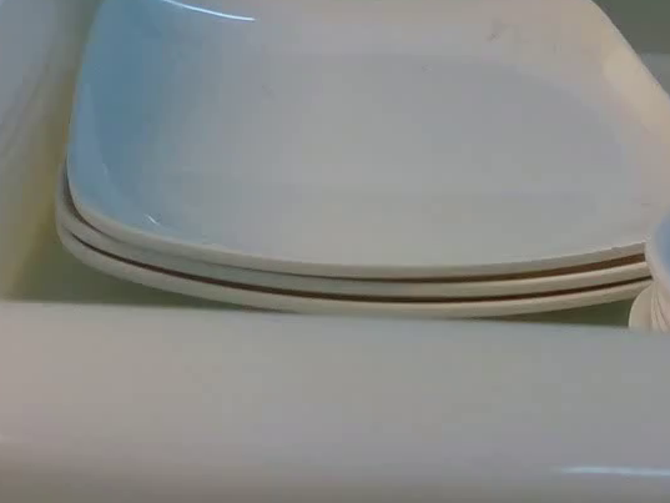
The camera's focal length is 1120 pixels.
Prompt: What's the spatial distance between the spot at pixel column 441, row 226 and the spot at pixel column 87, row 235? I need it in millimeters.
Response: 125 mm

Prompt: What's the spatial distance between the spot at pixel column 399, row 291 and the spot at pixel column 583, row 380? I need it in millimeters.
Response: 223 mm

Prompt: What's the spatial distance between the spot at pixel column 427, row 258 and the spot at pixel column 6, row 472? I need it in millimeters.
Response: 257 mm

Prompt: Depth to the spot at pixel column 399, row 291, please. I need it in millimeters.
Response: 353 mm

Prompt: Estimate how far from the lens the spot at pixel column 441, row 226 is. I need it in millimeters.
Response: 407 mm

